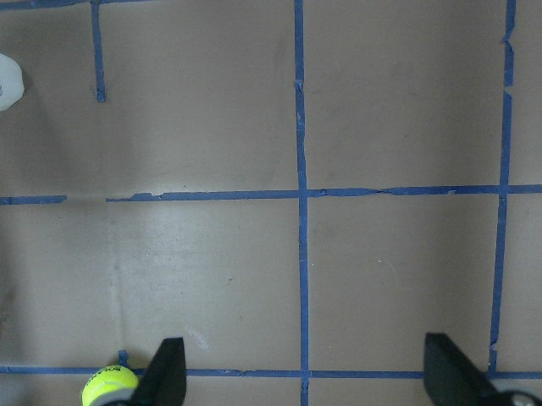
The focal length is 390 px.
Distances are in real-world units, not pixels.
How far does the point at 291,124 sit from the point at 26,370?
501mm

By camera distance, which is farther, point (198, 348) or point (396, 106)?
point (198, 348)

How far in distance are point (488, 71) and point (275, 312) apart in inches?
15.23

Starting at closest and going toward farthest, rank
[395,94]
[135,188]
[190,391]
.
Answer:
[395,94], [135,188], [190,391]

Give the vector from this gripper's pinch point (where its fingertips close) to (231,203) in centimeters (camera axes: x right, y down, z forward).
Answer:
(-6.6, -5.6, 33.1)

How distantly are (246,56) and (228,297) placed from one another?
302 millimetres

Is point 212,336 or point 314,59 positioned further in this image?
point 212,336

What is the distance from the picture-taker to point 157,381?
0.115 meters

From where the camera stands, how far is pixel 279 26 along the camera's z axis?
1.496 feet

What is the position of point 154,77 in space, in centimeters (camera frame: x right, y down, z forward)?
(-14.7, -14.9, 47.4)

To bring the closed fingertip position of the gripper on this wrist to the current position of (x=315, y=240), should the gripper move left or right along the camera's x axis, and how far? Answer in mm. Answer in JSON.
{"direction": "right", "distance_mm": 39}

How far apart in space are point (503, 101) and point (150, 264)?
474mm

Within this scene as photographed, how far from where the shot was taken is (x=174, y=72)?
47.2cm

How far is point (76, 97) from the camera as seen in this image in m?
0.484

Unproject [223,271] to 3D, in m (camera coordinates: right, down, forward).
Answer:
(-0.067, 0.092, 0.505)

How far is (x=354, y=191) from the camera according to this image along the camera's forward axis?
0.478 m

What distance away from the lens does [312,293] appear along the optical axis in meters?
0.501

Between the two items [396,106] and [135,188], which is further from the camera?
[135,188]

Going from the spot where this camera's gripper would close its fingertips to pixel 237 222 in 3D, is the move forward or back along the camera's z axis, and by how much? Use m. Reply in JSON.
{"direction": "forward", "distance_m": 0.334}

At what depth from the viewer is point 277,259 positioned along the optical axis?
19.58 inches

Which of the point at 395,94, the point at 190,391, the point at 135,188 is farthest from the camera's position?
the point at 190,391

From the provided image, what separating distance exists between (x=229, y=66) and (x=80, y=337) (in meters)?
0.411

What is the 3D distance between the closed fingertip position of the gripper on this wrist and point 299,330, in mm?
367

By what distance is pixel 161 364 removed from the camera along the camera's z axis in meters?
0.124

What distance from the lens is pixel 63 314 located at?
52.8cm

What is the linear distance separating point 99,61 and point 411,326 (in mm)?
509

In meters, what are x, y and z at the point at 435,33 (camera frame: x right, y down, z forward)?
(0.182, -0.191, 0.445)
